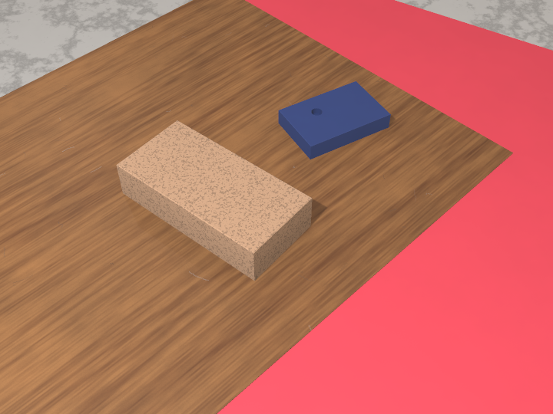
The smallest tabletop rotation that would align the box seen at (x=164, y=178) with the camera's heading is 51°.
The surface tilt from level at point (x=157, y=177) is 0°.
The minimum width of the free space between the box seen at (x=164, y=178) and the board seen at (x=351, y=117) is 0.07 m.
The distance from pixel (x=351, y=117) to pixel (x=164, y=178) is 0.21 m.
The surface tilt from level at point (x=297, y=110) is 0°.
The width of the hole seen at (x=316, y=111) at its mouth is 0.01 m.
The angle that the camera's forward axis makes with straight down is 42°.
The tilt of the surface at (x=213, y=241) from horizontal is 90°.
